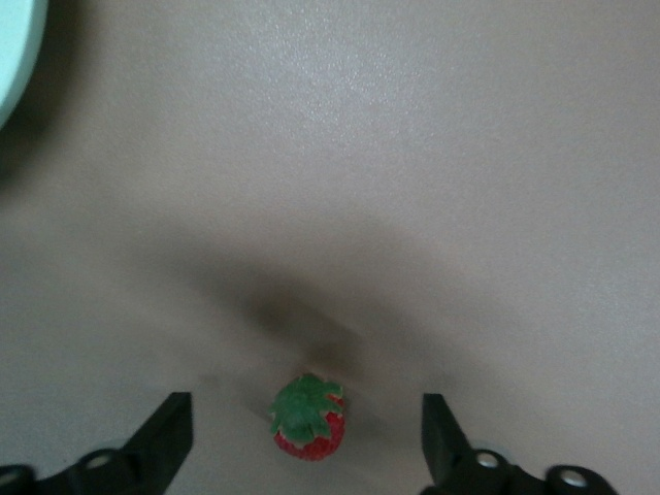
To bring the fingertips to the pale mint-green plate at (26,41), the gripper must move three inches to the left, five inches up and one inch back.
